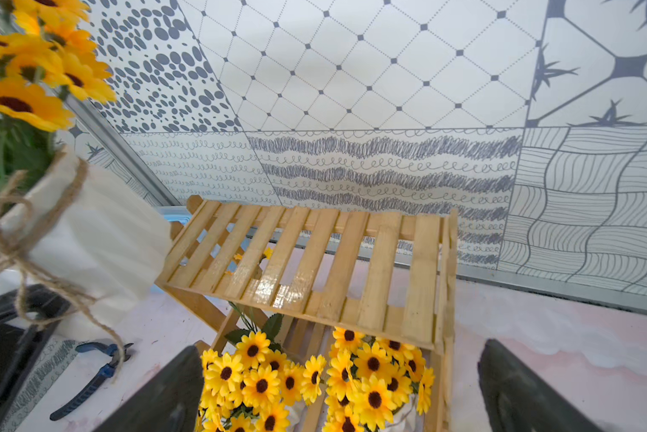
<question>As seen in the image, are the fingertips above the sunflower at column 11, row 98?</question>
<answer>no</answer>
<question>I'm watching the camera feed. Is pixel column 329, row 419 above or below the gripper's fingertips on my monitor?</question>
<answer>below</answer>
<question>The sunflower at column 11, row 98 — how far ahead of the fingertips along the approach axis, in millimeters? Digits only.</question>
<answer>82</answer>
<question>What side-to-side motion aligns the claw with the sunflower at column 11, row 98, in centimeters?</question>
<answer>left: 16.2</answer>
